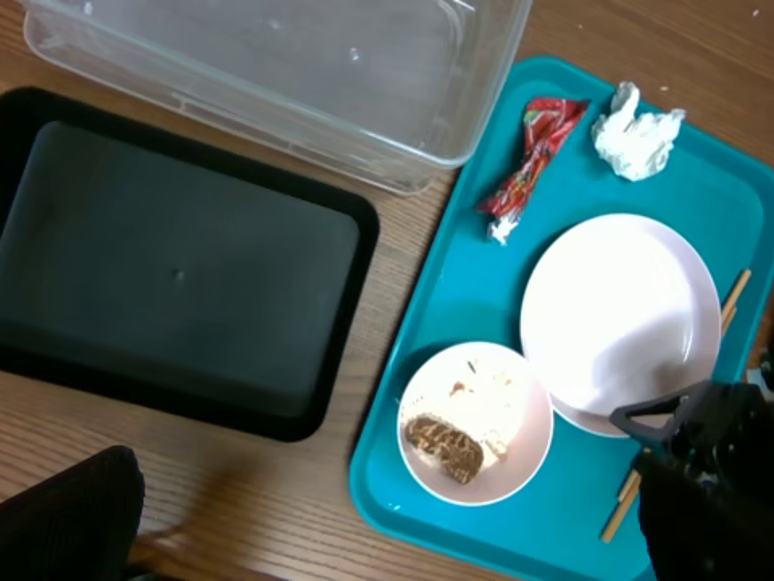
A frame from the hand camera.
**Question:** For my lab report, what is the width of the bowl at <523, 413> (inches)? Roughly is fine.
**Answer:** 5 in

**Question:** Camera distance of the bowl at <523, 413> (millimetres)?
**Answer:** 411 mm

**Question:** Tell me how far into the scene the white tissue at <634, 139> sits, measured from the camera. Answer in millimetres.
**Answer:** 428 mm

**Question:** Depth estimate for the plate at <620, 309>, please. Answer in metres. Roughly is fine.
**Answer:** 0.45 m

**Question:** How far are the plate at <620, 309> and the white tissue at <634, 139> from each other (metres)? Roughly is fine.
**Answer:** 0.14 m

